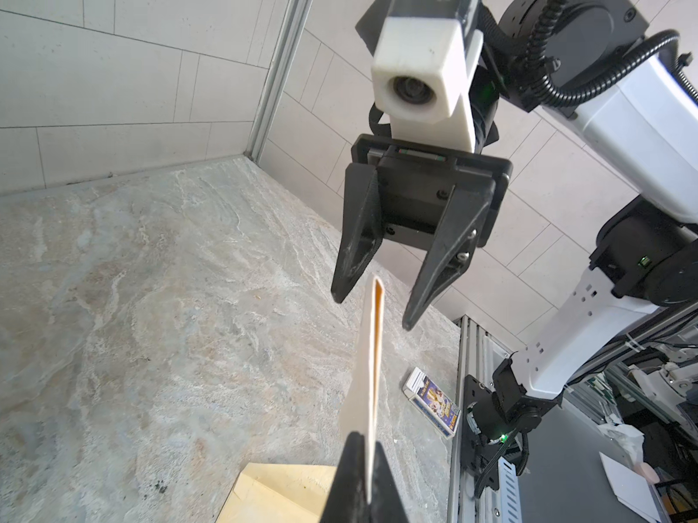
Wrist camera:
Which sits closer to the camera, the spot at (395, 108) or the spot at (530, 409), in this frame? Checking the spot at (395, 108) against the spot at (530, 409), the one with less depth is the spot at (395, 108).
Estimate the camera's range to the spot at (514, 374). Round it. The distance between the lens and the spot at (514, 374) is 46 cm.
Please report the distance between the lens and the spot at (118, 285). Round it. Judging by eye, the spot at (118, 285) is 39 cm from the camera.
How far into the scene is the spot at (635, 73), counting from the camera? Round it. The spot at (635, 73) lies at roughly 19 cm from the camera.
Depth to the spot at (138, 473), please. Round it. The spot at (138, 473) appears at a camera distance of 27 cm.
